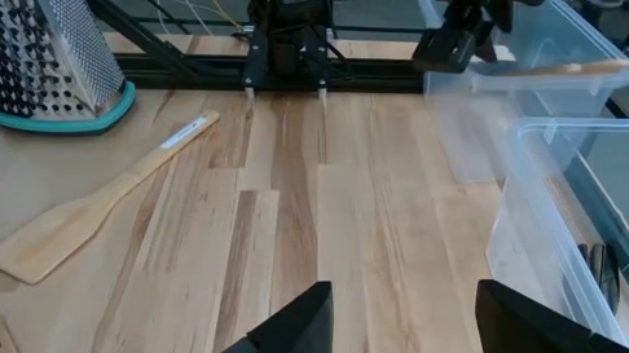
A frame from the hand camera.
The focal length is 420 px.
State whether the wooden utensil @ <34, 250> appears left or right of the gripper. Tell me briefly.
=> Left.
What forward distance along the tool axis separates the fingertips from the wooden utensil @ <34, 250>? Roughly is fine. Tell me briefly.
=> Estimated 27 cm.
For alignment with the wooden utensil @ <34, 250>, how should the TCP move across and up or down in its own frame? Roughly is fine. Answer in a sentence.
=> The gripper should go 34 cm left and 11 cm down.
